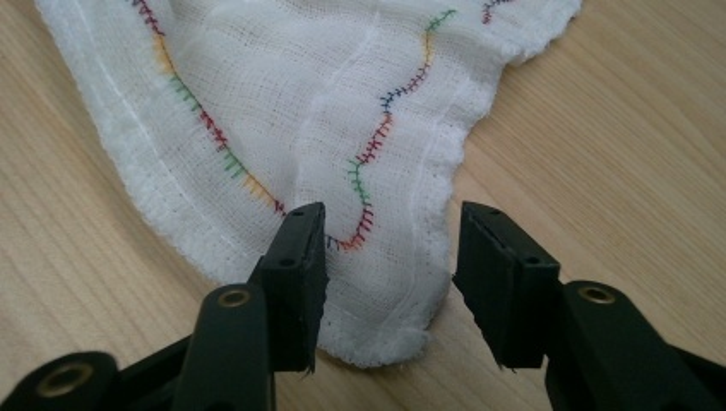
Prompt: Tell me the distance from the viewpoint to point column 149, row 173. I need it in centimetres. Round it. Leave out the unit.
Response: 9

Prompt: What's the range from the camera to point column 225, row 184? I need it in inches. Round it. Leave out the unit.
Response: 4

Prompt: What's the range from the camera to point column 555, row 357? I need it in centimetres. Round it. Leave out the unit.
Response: 7

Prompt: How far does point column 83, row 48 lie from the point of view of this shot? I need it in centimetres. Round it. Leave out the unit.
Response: 10

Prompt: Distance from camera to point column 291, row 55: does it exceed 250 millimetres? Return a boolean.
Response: false

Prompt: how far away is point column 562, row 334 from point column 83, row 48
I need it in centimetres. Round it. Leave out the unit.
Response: 13

